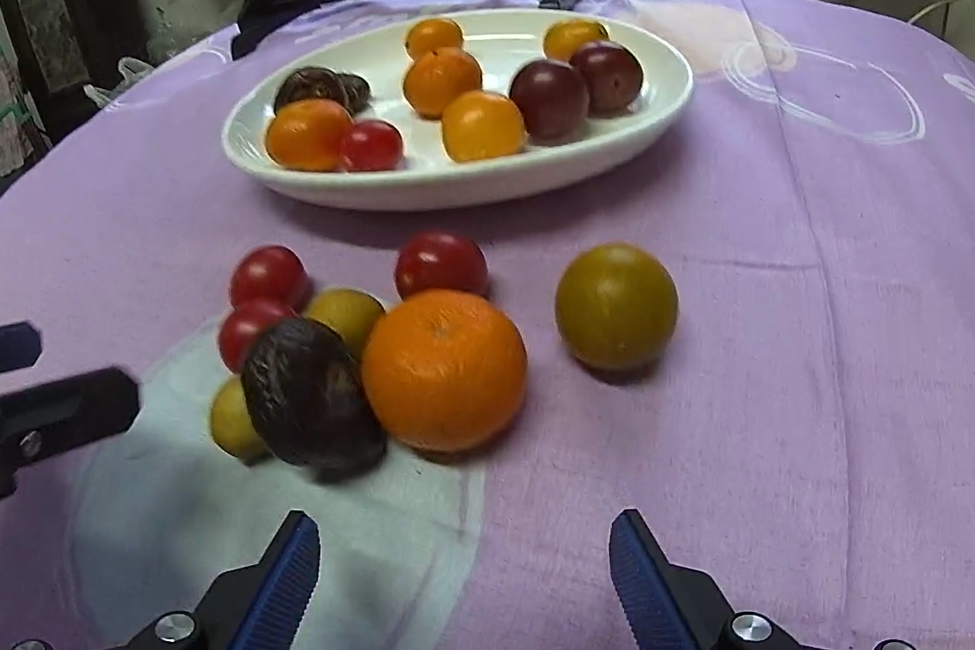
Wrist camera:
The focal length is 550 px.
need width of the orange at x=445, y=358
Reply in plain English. 0.044 m
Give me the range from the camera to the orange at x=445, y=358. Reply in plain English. It's roughly 0.138 m from the lens.
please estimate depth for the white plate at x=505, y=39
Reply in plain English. That's 0.329 m.
